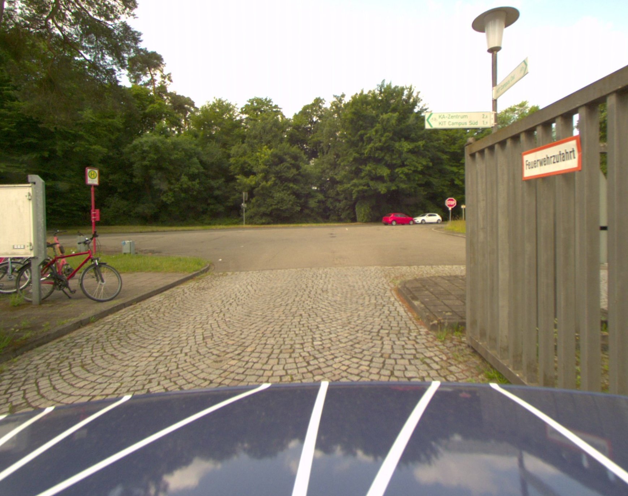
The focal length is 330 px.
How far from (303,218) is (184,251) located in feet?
98.1

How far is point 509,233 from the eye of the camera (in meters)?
2.58

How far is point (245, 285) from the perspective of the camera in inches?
330

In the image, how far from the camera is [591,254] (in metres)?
1.77

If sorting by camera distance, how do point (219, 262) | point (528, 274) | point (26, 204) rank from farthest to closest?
point (219, 262) > point (26, 204) > point (528, 274)

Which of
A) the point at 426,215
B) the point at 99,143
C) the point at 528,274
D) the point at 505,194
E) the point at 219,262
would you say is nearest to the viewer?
the point at 528,274

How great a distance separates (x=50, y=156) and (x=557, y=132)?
38308mm

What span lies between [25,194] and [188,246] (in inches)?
538

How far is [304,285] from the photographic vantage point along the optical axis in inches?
314

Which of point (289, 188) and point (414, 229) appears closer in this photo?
point (414, 229)

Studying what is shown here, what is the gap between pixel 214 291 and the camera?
7907 millimetres

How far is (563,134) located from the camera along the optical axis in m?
1.85

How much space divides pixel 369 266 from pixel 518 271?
25.9ft

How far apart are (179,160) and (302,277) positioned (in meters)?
33.5

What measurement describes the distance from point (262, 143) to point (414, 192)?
73.5 feet

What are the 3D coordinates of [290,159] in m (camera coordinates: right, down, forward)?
(-3.08, -11.84, 43.17)

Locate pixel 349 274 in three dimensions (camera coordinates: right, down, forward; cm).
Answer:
(100, 72, 926)

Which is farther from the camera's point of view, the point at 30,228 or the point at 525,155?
the point at 30,228

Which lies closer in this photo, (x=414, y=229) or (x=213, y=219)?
(x=414, y=229)

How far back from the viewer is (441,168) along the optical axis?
47980 millimetres

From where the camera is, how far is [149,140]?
34.6 m

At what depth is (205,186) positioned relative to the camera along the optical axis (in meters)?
44.7

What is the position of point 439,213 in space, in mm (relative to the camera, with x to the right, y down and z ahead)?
(17426, -4868, 44619)
